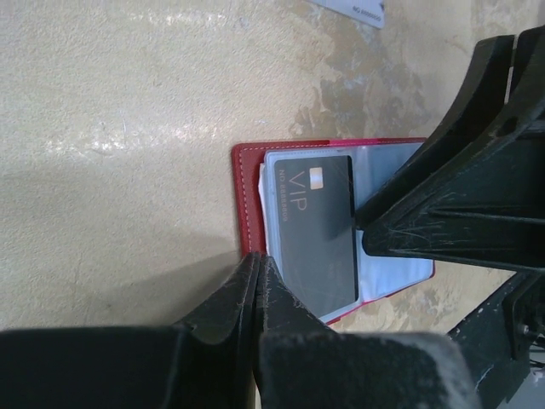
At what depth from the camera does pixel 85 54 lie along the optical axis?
0.384 feet

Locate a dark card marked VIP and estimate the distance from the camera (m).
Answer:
(311, 230), 0.174 m

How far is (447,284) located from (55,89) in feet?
0.96

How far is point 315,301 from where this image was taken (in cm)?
17.8

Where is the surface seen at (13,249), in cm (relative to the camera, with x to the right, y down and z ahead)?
(-8.8, 1.4, 10.9)

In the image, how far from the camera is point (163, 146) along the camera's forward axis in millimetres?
135

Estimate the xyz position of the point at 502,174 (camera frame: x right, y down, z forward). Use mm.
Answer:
(98, -14, 143)

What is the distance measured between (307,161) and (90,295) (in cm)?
11.2

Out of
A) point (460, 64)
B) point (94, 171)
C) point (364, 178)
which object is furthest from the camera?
point (460, 64)

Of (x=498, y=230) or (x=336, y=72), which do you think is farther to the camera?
(x=336, y=72)

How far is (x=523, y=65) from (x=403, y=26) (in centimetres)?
8.9

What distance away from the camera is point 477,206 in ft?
0.49

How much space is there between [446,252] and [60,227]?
6.44 inches

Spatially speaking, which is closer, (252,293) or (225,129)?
(252,293)

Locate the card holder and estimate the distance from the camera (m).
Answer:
(247, 170), 0.153 m

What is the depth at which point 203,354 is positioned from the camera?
0.136ft

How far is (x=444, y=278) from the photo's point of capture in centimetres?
27.1

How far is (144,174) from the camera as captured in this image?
0.13 metres

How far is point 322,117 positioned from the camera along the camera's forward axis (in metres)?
0.18
